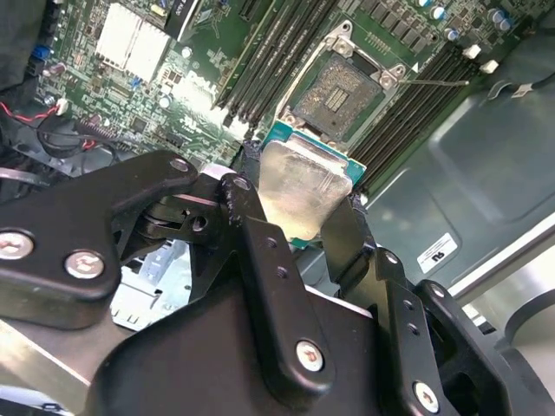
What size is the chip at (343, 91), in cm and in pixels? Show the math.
Real size: about 5.7 cm
Endpoints: (317, 128), (358, 71)
Size in the image = sqrt((358 - 317)^2 + (128 - 71)^2) = 70 px
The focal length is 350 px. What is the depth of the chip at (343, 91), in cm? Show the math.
Distance = focal length * real size / size in the image = 350 * 5.7 / 70 = 28.5 cm
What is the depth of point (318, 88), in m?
0.282
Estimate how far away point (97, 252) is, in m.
0.063
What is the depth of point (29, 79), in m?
0.269
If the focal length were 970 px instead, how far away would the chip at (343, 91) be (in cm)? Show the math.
Distance = focal length * real size / size in the image = 970 * 5.7 / 70 = 79.0 cm
